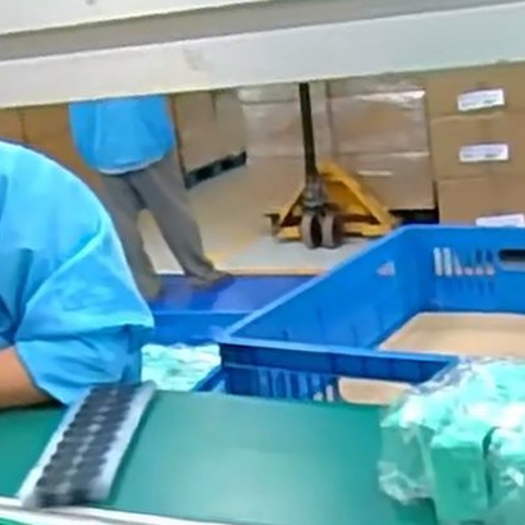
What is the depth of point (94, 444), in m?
1.12
